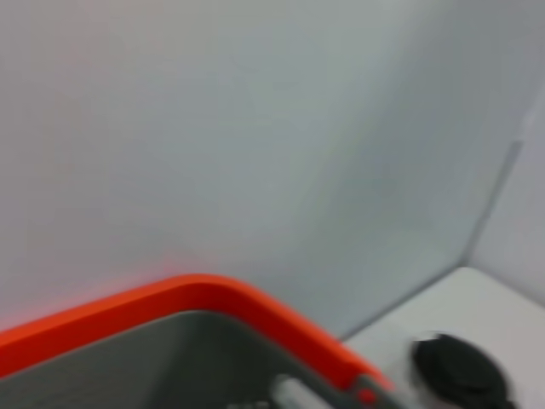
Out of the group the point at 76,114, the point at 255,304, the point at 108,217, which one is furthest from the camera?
the point at 255,304

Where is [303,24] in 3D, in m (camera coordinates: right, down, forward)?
(0.022, -0.109, 0.310)

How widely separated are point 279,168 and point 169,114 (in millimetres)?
110

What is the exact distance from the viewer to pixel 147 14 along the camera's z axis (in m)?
0.237

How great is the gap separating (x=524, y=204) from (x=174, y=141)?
607 mm

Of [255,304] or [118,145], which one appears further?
[255,304]

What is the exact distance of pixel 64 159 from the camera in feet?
0.797

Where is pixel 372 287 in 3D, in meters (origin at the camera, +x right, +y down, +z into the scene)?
(0.120, 0.091, 0.591)

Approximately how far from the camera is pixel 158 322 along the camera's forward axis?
32.6 cm

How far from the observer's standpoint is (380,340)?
616mm

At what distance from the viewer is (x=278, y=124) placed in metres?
0.338

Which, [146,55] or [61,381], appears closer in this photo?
[146,55]

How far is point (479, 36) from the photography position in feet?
1.583

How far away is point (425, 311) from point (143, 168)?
513mm

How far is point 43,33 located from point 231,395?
0.257m

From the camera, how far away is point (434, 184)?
58.4cm

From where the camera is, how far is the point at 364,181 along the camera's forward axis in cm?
46.4

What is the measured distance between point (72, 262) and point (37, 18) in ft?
0.408

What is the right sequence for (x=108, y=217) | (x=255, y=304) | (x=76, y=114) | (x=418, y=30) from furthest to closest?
(x=418, y=30) → (x=255, y=304) → (x=108, y=217) → (x=76, y=114)

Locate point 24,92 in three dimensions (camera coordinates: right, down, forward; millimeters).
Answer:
(-100, -48, 216)

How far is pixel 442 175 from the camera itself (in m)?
0.584

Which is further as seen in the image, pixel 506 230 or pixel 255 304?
pixel 506 230

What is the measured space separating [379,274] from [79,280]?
381 millimetres
